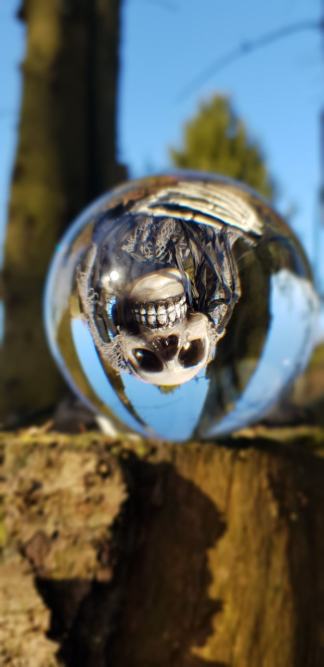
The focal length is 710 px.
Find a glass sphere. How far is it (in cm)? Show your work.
Pixel: (181, 306)
Edge pixels: (47, 284), (314, 326)
Size in pixels = √((314 - 47)² + (326 - 284)²) = 270 px
True size ≈ 8.0 cm
Depth = focal length · true size / size in pixels = 710 · 8.0 / 270 = 21.0 cm
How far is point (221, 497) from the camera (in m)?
0.270
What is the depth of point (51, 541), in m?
0.243
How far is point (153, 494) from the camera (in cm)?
26.2
